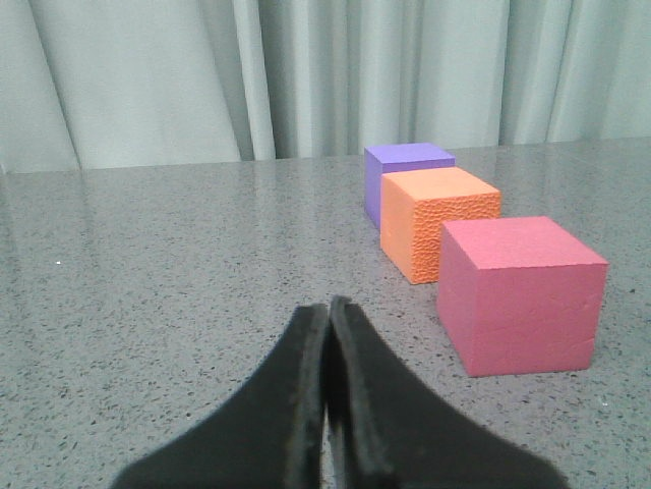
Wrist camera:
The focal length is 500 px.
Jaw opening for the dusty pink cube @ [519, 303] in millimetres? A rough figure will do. 85
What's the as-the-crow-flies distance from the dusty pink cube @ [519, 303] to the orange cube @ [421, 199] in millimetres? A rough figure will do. 99
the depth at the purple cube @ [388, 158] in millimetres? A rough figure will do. 405
